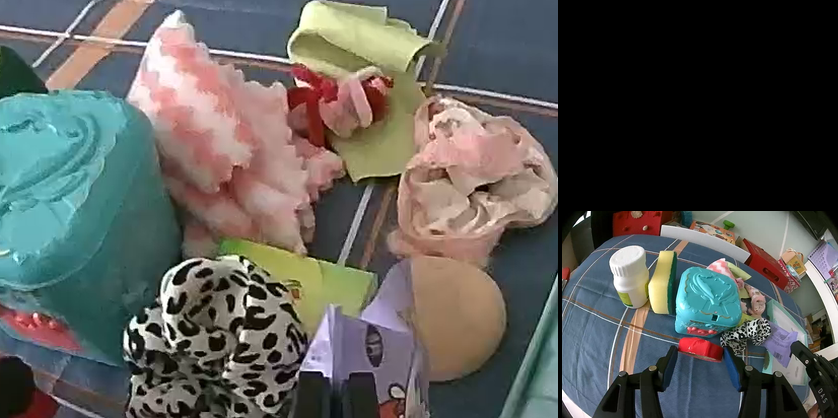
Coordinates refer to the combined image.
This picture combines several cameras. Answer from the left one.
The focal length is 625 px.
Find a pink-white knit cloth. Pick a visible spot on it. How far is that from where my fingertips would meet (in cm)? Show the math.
Where the fingertips would meet: pixel (331, 398), depth ≈ 12.9 cm
Pink-white knit cloth: pixel (215, 139), depth ≈ 24.0 cm
Forward = object depth − fingertip depth = 24.0 − 12.9 = 11.1 cm
Right of the fingertips ≈ -4.4 cm
Down from the fingertips ≈ -7.0 cm
Straight-line distance = √(forward² + right² + down²) = √(11.1² + (-4.4)² + (-7.0)²) = 13.8 cm
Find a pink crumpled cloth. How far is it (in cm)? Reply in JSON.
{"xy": [474, 171], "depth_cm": 24.2}
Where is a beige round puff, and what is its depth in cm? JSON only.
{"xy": [454, 320], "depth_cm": 22.8}
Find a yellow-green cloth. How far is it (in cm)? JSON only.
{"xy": [368, 57], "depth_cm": 29.7}
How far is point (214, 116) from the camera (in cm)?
24.1
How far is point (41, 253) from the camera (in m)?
0.177
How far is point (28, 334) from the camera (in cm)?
22.9
